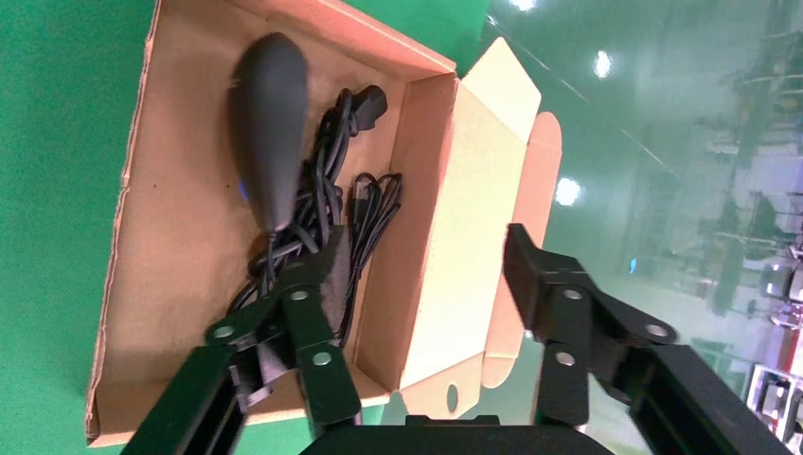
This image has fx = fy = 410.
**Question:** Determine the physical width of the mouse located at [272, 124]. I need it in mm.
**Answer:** 40

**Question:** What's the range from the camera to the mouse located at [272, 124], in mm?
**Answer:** 226

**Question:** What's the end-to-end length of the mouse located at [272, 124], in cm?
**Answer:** 11.1

